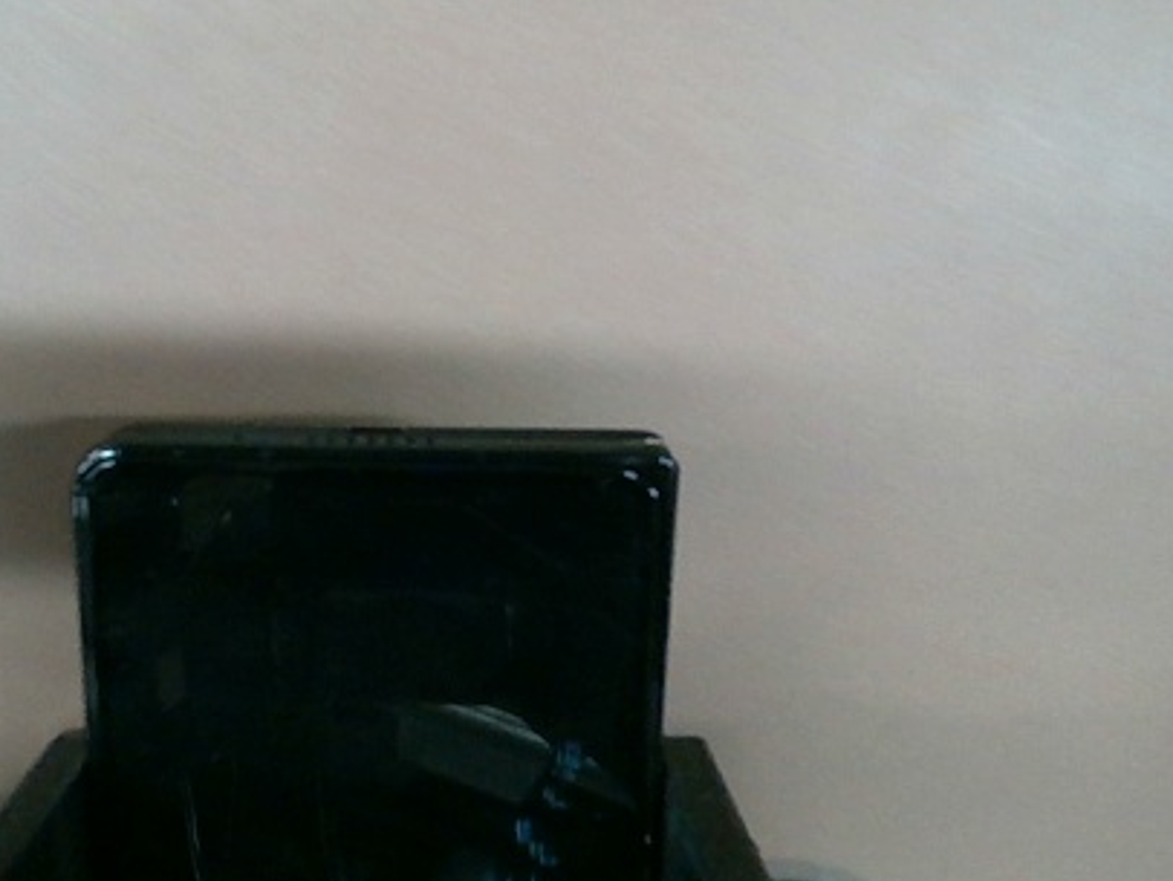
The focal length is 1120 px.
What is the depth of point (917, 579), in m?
0.182
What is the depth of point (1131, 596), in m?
0.192
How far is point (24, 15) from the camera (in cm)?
13.9
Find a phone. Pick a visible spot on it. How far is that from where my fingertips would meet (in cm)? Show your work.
Where the fingertips would meet: at (377, 782), depth ≈ 16.4 cm
Phone: at (377, 642), depth ≈ 13.0 cm
Forward = object depth − fingertip depth = 13.0 − 16.4 = -3.4 cm
Right of the fingertips ≈ 0.2 cm
Down from the fingertips ≈ -2.9 cm
Straight-line distance = √(forward² + right² + down²) = √((-3.4)² + 0.2² + (-2.9)²) = 4.5 cm
